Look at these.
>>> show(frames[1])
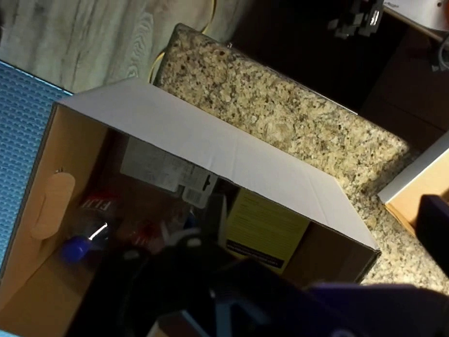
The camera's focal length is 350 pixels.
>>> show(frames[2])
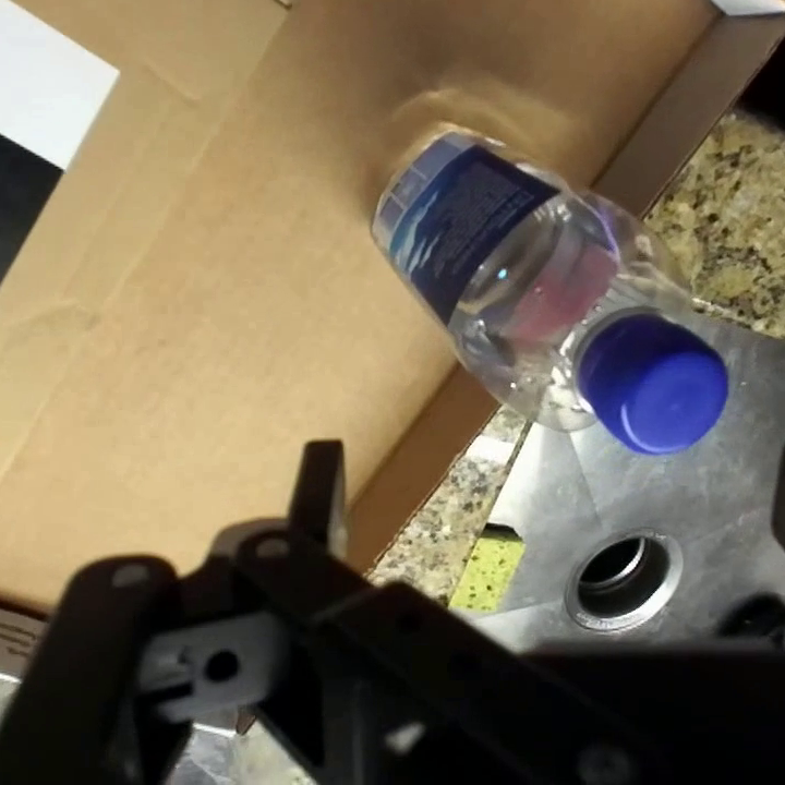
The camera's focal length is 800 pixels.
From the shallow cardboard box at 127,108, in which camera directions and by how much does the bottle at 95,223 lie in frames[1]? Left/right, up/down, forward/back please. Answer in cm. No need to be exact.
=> 10 centimetres to the left / 15 centimetres down / 13 centimetres forward
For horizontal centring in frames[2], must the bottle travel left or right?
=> left
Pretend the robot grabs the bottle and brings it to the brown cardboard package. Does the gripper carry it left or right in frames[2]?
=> left
